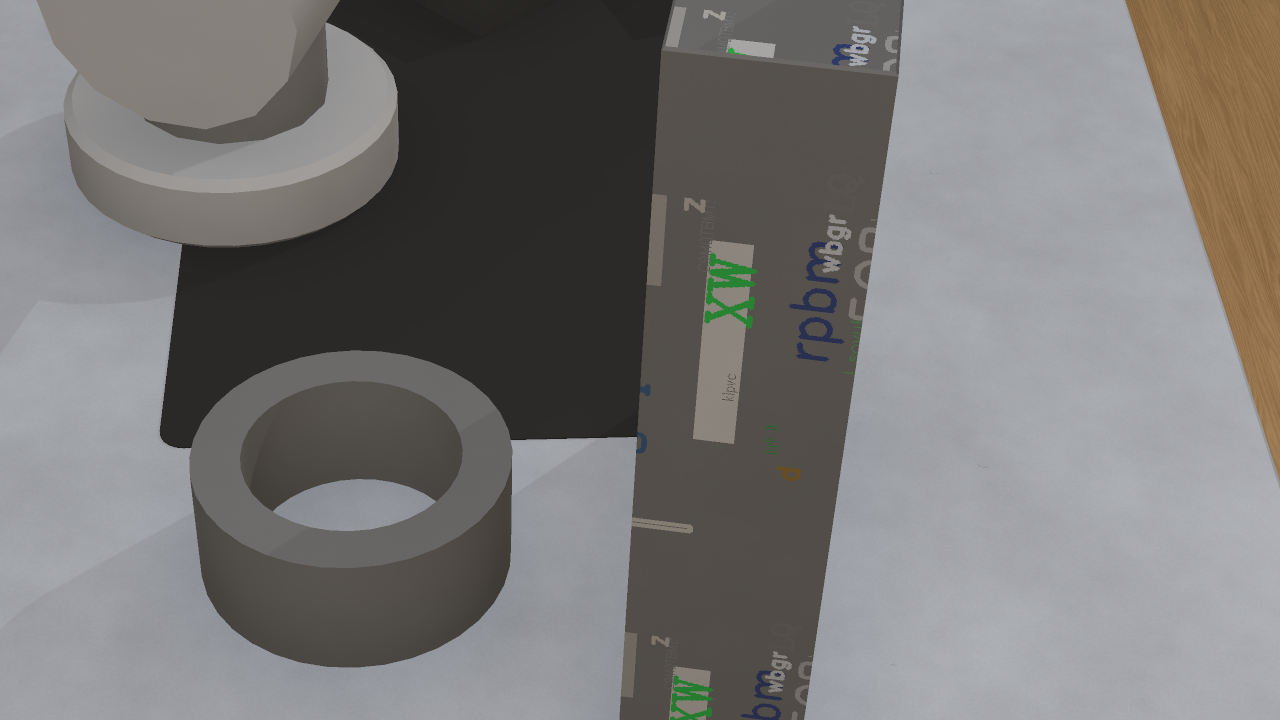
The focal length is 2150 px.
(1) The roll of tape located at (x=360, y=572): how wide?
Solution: 10.6 centimeters
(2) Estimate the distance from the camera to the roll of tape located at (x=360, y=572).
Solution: 70.0 centimeters
